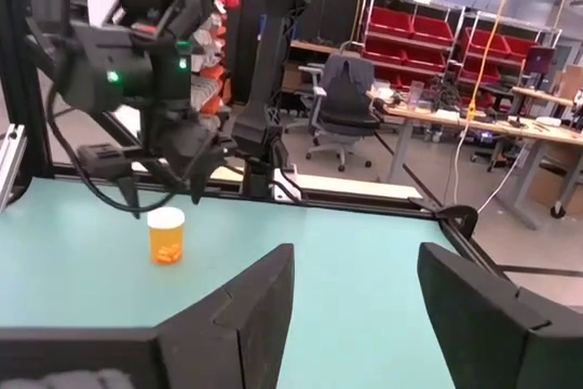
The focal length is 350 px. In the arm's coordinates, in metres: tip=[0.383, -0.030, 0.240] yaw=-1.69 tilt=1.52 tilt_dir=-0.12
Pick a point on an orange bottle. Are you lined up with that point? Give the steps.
Orange bottle: at (166, 235)
Where the gripper would land, going straight down: below the picture
Offset right in the picture ~ -0.185 m
Offset up in the picture ~ 0.299 m
Picture right, in the arm's axes = (cos(yaw), sin(yaw)) = (cos(-1.69), sin(-1.69)) = (-0.119, -0.993)
Picture up, in the arm's axes = (-sin(yaw), cos(yaw)) = (0.993, -0.119)
Move = offset right * picture right + offset up * picture up = -0.185 * (-0.119, -0.993) + 0.299 * (0.993, -0.119) = (0.319, 0.148) m
Target = tip + move = (0.383, -0.030) + (0.319, 0.148) = (0.702, 0.118) m
Length of the move = sqrt(0.319**2 + 0.148**2) = 0.352 m
Lined up (within 0.02 m)? 0.352 >= 0.02, so no
